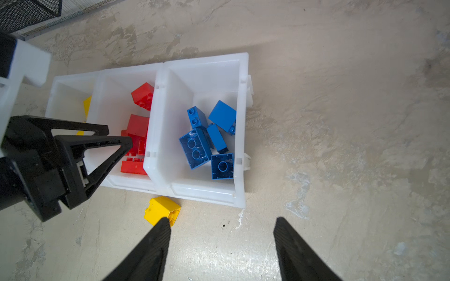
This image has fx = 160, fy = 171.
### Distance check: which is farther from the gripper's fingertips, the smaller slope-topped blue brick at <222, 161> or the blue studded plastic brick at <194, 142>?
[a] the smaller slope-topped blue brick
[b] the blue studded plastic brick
b

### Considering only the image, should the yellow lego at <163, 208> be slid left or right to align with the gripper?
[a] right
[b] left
a

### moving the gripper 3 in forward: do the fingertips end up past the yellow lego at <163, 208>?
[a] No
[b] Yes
a

